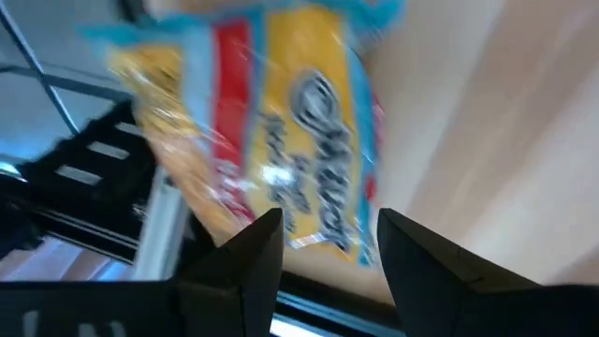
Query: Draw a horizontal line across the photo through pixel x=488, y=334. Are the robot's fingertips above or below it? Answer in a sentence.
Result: The robot's fingertips appear above pixel x=488, y=334 in the photo.
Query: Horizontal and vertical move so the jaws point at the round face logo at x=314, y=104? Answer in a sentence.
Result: Relative to where the gripper currently aims, the round face logo at x=314, y=104 lies 0.7 cm left and 4.1 cm up.
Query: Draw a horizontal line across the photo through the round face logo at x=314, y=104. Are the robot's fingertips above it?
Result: No.
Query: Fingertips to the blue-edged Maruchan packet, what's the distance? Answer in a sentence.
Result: Right now, the blue-edged Maruchan packet is 4.7 cm from the gripper tips.
